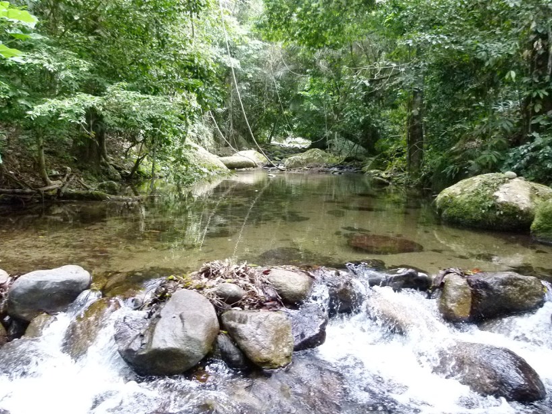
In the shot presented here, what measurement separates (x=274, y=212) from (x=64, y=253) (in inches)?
169

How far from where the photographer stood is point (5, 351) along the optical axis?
3.35 metres

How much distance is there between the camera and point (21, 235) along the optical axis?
5767 millimetres

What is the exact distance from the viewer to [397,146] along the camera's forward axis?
1587cm

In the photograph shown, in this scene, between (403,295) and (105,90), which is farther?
(105,90)

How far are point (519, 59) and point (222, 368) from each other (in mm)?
8204

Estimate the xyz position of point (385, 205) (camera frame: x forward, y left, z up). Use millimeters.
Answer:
(9463, -2619, 24)

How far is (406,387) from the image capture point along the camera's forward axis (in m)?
3.25

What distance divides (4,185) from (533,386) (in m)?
9.16

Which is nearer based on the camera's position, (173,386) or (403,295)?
(173,386)

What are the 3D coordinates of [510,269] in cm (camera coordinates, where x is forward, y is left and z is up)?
(489, -290, -77)

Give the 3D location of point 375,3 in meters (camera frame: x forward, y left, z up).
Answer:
(10.41, -2.63, 5.36)

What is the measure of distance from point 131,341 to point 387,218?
5842 millimetres

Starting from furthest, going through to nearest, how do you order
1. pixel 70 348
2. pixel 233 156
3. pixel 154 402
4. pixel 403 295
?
pixel 233 156
pixel 403 295
pixel 70 348
pixel 154 402

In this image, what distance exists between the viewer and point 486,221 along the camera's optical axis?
699 cm

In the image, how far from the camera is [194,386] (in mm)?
3064

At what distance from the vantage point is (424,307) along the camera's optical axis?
4177mm

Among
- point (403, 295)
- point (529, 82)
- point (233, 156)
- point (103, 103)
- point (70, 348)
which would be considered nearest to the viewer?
point (70, 348)

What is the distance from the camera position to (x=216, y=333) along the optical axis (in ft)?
11.0

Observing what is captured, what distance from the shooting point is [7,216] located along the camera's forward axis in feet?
22.7

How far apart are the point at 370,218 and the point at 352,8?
5670mm

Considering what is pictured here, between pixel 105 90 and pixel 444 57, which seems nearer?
pixel 105 90

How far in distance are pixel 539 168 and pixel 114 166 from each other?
34.5 feet
